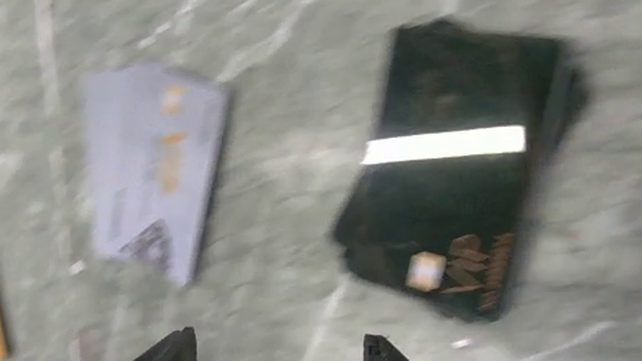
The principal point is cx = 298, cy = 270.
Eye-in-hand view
from the fingertips to the orange-gold VIP card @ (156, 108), what's the x, y, z offset in centimetres? axes are x forward, y left, z up.
(10.5, 5.5, 8.7)

